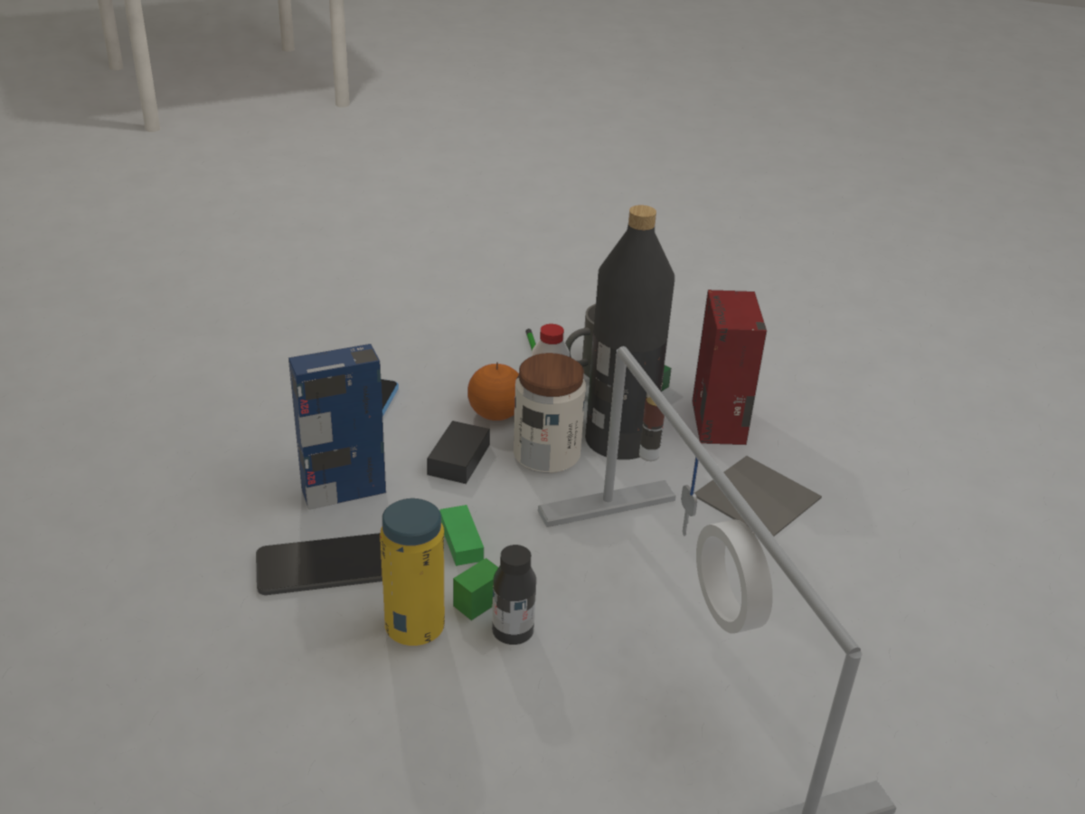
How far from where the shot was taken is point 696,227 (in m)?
1.937

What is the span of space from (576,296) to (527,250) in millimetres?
164

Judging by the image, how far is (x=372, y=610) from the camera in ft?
3.827

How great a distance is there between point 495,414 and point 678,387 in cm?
26.8

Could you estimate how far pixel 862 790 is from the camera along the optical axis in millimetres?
996

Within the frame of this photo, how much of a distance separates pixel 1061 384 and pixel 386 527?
3.344ft

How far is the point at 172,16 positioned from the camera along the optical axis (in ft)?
9.127

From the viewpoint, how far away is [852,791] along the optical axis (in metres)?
0.995

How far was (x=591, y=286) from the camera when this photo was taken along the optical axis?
1.752m

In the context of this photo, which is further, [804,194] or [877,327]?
[804,194]

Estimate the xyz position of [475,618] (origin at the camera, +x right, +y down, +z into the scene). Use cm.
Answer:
(-6.9, 21.5, 116.3)

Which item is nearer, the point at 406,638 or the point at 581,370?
the point at 406,638

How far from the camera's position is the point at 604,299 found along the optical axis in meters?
1.287

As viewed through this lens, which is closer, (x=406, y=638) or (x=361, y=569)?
(x=406, y=638)

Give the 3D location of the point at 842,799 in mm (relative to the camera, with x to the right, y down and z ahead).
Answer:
(260, 340, 988)

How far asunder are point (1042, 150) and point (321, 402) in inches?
67.82

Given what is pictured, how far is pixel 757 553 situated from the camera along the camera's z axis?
0.967 metres
